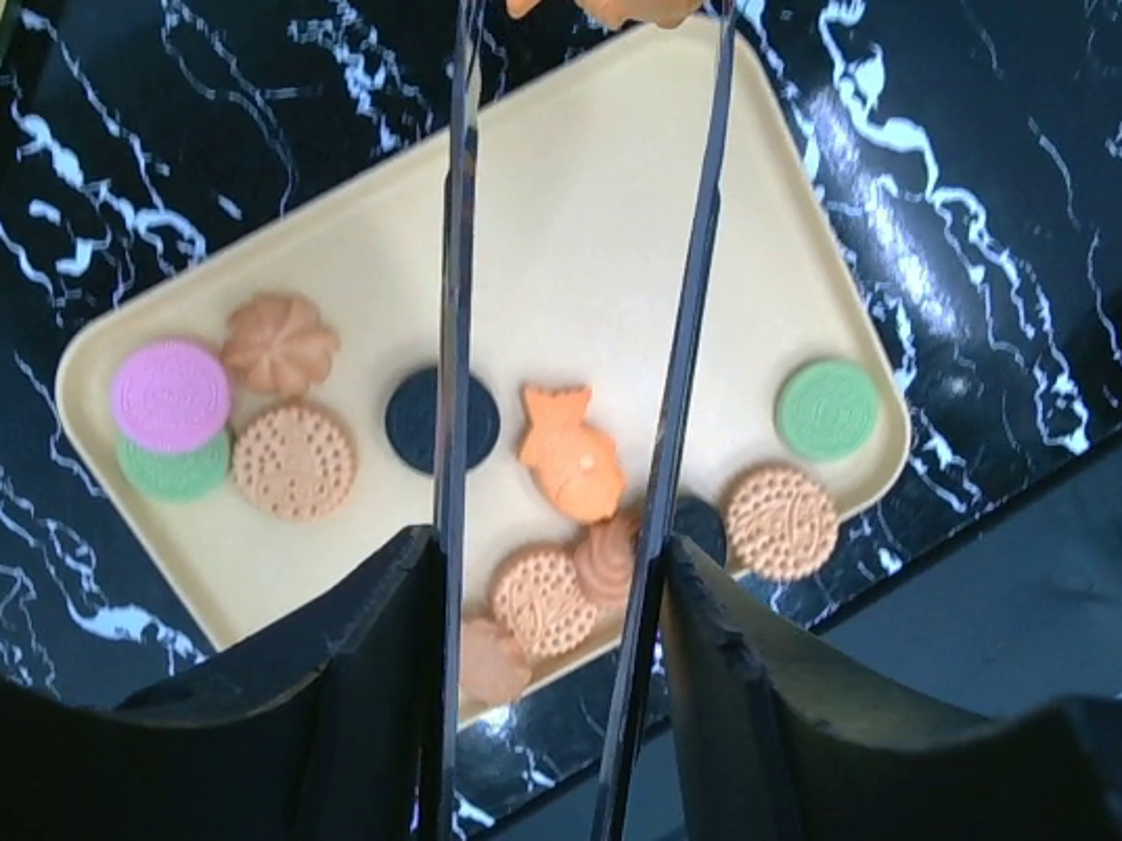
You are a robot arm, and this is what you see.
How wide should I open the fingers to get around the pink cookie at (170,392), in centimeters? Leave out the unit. 4.3
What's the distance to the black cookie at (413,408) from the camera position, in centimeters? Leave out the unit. 32.8
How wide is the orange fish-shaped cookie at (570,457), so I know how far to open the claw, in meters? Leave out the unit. 0.035
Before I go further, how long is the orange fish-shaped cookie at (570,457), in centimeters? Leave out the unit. 6.1
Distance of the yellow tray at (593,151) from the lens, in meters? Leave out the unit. 0.328
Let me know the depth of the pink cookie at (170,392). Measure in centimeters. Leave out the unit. 31.4
